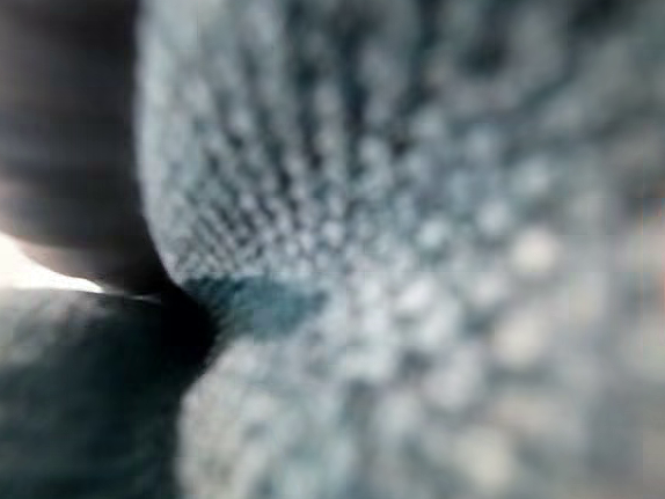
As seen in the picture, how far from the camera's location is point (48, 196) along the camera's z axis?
0.118ft

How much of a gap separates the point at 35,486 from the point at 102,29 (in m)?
0.05

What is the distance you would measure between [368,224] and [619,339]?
0.81 inches

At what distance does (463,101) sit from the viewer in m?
0.03

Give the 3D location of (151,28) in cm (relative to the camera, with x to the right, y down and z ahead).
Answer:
(-1.9, -2.3, 3.8)

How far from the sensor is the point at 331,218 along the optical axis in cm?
3.5

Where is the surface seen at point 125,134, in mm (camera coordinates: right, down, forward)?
(-21, -12, 37)

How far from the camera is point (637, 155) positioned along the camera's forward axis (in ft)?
0.10

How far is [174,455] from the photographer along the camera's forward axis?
0.06 metres

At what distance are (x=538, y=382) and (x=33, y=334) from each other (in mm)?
71

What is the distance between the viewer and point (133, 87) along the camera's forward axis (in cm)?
3.6

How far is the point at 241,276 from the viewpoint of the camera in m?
0.05

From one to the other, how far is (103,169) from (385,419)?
0.04m

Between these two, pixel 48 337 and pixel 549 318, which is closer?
pixel 549 318

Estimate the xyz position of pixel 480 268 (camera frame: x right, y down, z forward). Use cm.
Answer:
(1.1, 0.1, 2.6)

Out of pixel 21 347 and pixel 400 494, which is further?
pixel 21 347

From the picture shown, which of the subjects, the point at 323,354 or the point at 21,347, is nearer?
the point at 323,354

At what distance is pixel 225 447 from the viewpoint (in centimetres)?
3.3

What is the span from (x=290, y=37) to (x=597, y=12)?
26 mm

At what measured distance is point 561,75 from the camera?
3.2 centimetres
